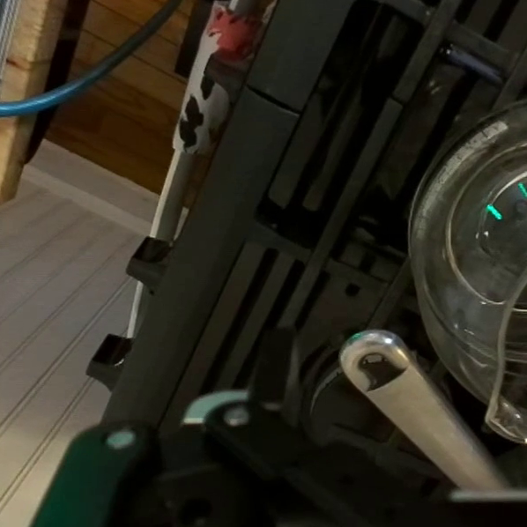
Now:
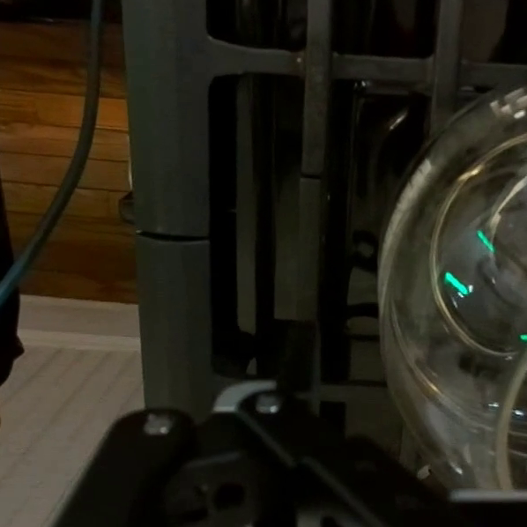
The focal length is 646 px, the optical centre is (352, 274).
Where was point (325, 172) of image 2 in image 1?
[408, 102]
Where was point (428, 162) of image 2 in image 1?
[503, 123]
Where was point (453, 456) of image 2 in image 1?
[451, 316]
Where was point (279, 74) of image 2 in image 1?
[408, 16]
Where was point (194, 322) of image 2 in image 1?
[258, 172]
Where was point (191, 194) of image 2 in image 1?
[304, 75]
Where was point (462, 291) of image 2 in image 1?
[497, 217]
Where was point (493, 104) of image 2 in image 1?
out of view
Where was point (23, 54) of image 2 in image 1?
out of view
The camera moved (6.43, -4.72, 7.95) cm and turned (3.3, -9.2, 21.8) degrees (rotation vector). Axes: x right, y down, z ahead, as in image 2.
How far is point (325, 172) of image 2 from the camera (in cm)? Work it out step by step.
Same point in image 1: (408, 102)
Lens distortion: small
Corrected for the turn = (408, 102) rotated by (-3.3, 9.2, -21.8) degrees = (449, 110)
Parallax in x = 449 - 325 = 124 px
Pixels from centre = 449 - 352 = 97 px
Depth = (focal length * move right - pixels from centre * move ahead) / parallax = (646 * 6.43 - 97 * 7.95) / 124 = (4153.78 - 771.15) / 124 = 3382.63 / 124 = 27.3 cm
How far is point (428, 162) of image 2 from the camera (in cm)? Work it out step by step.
Same point in image 1: (503, 123)
Lens distortion: small
Corrected for the turn = (503, 123) rotated by (-3.3, 9.2, -21.8) degrees = (548, 89)
Parallax in x = 548 - 428 = 120 px
Pixels from centre = 548 - 352 = 196 px
Depth = (focal length * move right - pixels from centre * move ahead) / parallax = (646 * 6.43 - 196 * 7.95) / 120 = (4153.78 - 1558.2) / 120 = 2595.58 / 120 = 21.6 cm
